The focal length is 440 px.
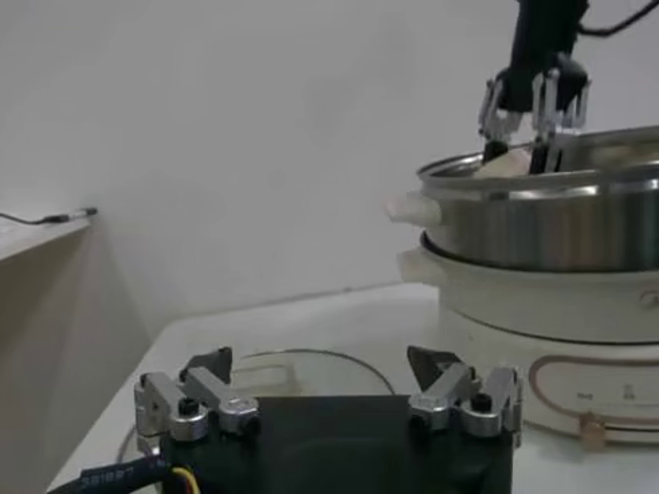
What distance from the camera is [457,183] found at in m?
0.375

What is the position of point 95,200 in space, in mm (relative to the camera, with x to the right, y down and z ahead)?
(-398, -79, 723)

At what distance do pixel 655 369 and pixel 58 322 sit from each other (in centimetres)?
85.4

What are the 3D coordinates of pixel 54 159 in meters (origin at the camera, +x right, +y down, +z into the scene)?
(-0.460, -0.147, 0.703)

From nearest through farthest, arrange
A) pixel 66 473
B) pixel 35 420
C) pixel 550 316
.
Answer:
pixel 550 316 → pixel 66 473 → pixel 35 420

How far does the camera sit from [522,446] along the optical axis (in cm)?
37.0

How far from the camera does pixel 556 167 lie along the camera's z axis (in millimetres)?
388

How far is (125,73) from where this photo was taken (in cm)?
67.8

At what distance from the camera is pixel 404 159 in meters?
0.737

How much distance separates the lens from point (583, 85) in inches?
14.66

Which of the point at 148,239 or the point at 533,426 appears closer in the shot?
the point at 533,426

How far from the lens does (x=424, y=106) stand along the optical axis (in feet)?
2.355

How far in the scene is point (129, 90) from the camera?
2.247 feet

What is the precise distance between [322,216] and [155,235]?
0.956 feet

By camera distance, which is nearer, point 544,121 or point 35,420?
point 544,121

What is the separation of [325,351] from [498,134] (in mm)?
330

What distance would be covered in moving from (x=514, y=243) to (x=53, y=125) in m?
0.715

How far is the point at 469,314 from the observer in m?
0.402

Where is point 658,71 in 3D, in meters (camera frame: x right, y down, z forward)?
(0.515, -0.275, 0.728)

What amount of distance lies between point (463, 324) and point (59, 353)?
0.740 m

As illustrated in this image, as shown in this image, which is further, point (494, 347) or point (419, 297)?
point (419, 297)

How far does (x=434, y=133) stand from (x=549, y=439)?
49.4cm

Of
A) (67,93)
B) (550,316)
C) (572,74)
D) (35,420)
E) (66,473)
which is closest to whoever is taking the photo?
(550,316)
